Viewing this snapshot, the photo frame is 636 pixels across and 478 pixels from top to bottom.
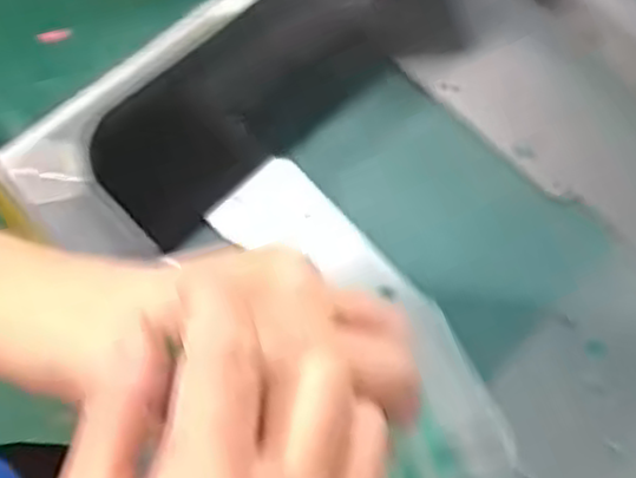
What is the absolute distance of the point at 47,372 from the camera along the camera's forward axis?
0.835 feet

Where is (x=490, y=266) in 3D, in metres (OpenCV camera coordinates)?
(0.128, 0.018, 0.618)

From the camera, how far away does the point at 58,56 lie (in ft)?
2.145

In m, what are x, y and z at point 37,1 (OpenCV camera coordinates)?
(-0.234, -0.198, 0.669)

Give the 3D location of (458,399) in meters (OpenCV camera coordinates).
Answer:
(0.100, 0.110, 0.611)

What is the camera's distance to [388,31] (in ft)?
2.351

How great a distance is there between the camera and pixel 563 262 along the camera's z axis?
0.614 m

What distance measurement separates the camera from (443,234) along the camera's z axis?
2.017 feet

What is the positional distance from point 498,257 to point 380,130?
12.8 centimetres

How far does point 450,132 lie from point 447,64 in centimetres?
8.5

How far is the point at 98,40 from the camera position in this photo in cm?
65.2

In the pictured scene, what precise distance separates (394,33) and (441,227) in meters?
0.206

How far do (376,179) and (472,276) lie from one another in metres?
0.100

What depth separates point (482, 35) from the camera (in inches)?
25.41

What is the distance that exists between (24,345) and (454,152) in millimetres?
403

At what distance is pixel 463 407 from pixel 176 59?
316mm

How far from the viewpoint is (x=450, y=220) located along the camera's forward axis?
611 mm

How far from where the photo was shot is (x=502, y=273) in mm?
620
